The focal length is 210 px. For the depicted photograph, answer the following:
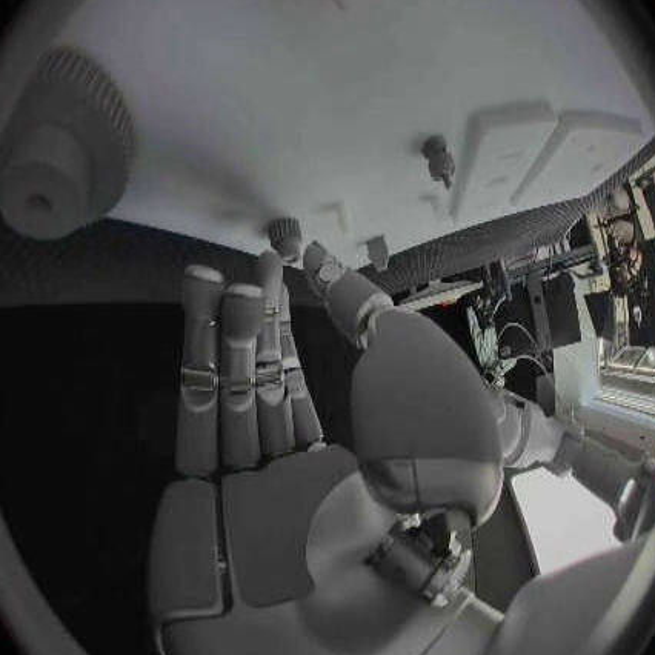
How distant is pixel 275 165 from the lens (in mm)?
82

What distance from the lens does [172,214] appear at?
0.083 meters

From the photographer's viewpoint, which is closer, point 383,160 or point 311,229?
point 383,160

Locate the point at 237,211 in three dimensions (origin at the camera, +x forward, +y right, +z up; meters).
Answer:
(0.103, -0.050, 0.052)

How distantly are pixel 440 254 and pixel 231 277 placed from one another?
31.4cm

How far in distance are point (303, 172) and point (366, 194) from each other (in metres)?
0.047

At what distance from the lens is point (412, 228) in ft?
0.606

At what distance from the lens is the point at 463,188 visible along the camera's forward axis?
0.371 feet

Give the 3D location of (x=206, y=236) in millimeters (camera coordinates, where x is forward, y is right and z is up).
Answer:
(111, -75, 46)

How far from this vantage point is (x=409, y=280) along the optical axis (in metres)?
0.480

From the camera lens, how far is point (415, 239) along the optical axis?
8.53 inches

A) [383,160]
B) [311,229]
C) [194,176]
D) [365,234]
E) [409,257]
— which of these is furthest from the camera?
[409,257]

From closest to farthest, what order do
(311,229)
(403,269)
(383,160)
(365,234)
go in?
(383,160), (311,229), (365,234), (403,269)

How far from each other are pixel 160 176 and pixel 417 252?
0.297 metres

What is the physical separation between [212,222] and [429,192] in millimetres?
145

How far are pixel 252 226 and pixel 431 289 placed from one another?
129.5cm

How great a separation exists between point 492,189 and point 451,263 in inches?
12.52

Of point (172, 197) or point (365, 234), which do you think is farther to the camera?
point (365, 234)

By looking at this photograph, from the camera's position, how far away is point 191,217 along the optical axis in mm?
91

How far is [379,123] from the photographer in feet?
0.232

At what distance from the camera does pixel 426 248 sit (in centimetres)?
26.4

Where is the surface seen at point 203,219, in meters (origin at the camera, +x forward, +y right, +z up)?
(0.097, -0.068, 0.048)

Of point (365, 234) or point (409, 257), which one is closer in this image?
point (365, 234)
